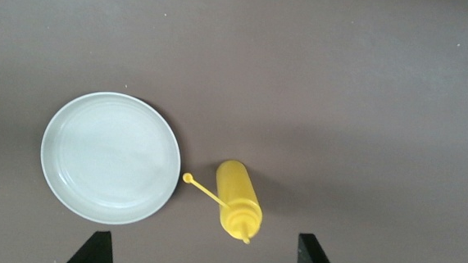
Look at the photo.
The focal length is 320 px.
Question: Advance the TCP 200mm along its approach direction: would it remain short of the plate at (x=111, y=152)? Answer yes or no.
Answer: yes

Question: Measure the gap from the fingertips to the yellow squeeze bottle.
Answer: 186mm

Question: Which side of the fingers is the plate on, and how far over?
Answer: left by 162mm

